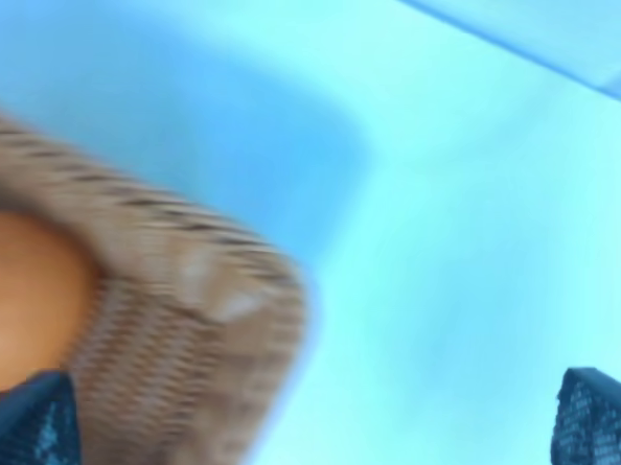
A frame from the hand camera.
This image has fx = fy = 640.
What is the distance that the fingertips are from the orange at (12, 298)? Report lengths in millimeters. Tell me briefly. Roughly 186 mm.
